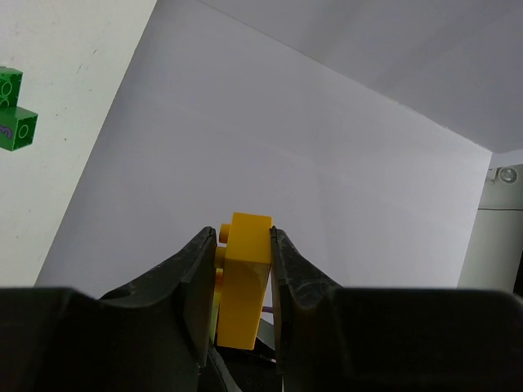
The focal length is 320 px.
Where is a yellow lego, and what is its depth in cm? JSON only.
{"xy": [246, 260], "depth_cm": 12.9}
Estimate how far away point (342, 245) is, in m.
0.775
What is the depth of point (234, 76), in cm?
72.8
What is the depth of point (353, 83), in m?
0.804
